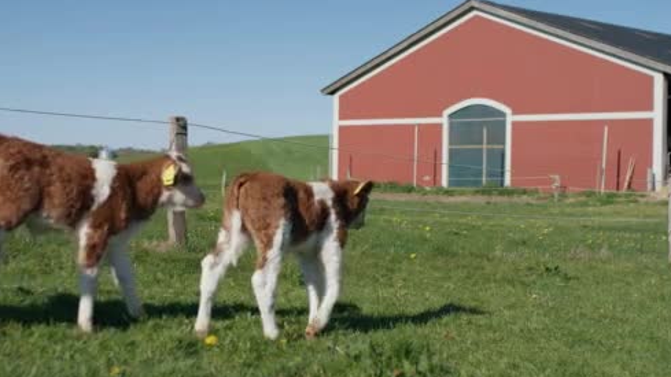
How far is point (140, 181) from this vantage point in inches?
295

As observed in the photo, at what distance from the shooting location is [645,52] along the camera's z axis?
3480 cm

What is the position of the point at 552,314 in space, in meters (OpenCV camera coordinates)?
(2.43, 1.41, 9.72)

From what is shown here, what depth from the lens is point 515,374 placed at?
22.1ft

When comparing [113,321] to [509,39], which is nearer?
[113,321]

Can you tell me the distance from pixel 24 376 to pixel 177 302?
12.5ft

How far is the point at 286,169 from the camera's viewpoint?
5757 centimetres

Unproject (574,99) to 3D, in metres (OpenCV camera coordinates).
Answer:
(9.71, -3.63, 35.26)

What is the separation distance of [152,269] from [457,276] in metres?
4.31

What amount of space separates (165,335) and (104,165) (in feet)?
5.35

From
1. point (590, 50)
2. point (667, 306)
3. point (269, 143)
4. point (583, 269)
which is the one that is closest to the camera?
point (667, 306)

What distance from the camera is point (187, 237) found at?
12.5 metres

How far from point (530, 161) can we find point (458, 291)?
26171 mm

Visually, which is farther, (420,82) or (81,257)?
(420,82)

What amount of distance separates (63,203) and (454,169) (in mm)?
32444

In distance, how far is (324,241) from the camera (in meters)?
7.65

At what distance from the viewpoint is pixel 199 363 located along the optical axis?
231 inches

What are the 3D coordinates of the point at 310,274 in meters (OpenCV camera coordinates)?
(-0.23, 0.79, 7.88)

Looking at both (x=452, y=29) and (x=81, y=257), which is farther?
(x=452, y=29)

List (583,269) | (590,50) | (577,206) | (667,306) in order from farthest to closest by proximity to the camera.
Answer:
1. (590,50)
2. (577,206)
3. (583,269)
4. (667,306)

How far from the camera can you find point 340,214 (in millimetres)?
7849

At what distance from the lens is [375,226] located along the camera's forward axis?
18.1m

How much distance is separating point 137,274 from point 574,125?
2812 centimetres
